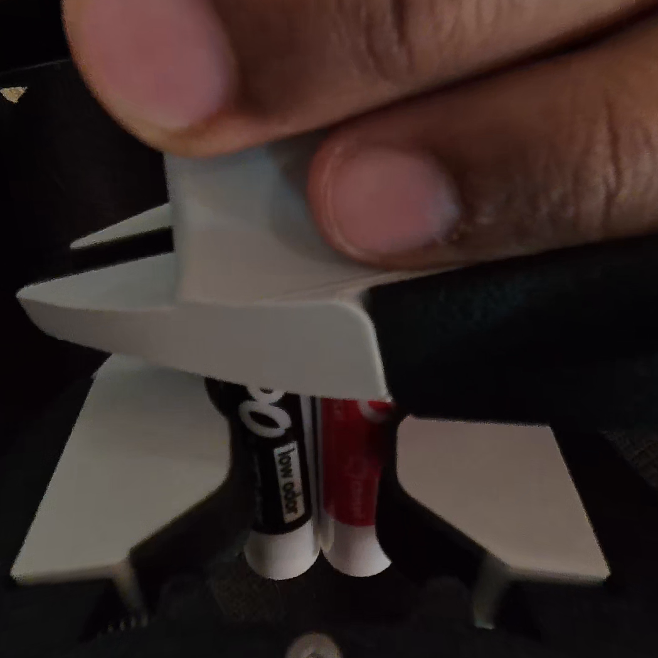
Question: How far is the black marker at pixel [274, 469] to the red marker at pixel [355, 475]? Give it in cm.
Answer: 1.6

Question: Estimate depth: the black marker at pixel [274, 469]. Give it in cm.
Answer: 9.9

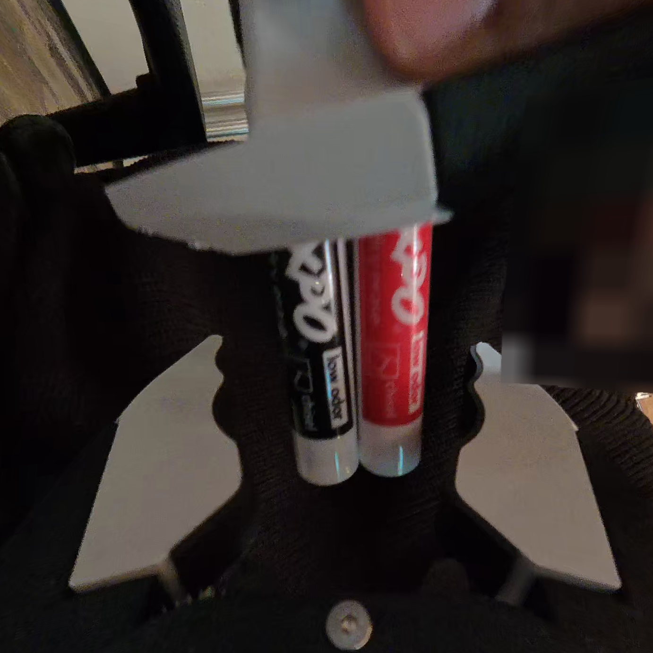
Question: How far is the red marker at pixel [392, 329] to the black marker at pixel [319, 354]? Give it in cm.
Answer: 1.8

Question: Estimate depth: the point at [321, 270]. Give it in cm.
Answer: 7.9

